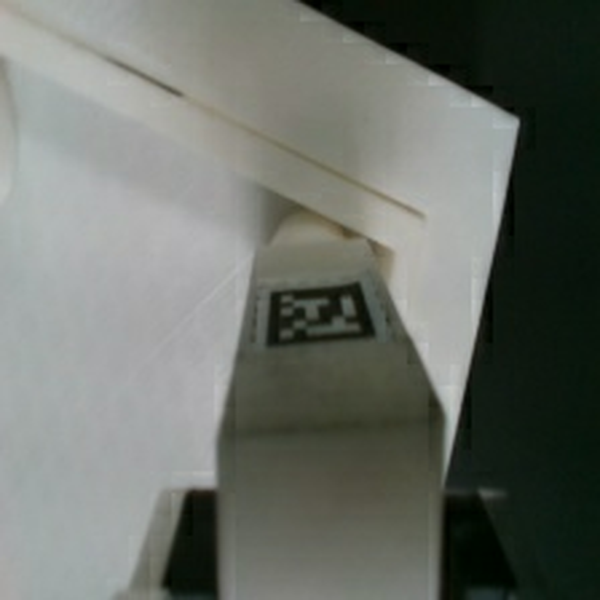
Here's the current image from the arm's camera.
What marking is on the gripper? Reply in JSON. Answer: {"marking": "black and white square-patterned fiducial tag"}
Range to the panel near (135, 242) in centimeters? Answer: ~14.3 centimetres
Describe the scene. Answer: A pale gripper bearing a printed tag reaches into the corner of a white, tray-like object with a raised rim. A rounded, pale item is partly visible just beyond the gripper's tip. The area outside the white object is very dark.
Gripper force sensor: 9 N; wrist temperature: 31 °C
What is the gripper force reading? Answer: The gripper force sensor reads 9 N.
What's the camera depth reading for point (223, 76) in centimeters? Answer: ~11.1 centimetres
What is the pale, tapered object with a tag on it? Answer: It is the robot's gripper, or part of it.
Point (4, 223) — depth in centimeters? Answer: ~14.1 centimetres
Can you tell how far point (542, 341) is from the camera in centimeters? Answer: ~15.3 centimetres
